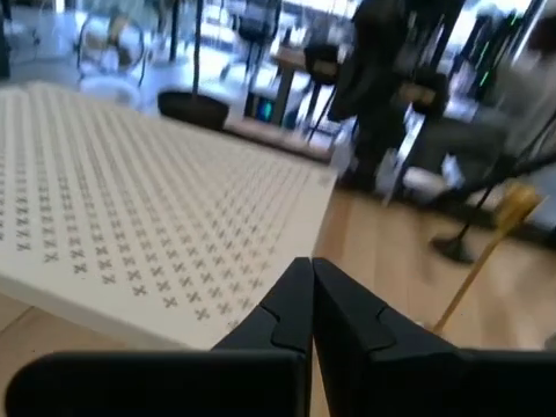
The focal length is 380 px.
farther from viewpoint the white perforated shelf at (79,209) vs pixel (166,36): Pixel (166,36)
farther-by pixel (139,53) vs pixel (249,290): 3.63m
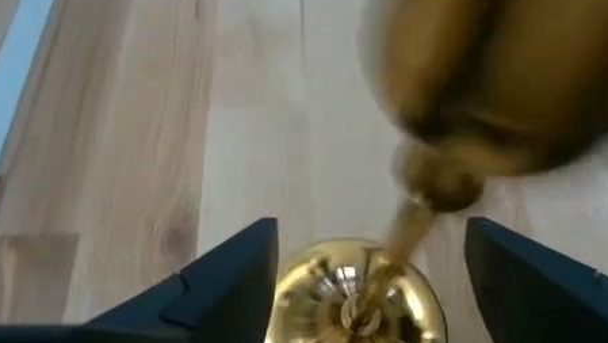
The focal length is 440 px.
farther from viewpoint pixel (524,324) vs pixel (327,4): Pixel (327,4)
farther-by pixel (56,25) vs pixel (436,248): 0.06m
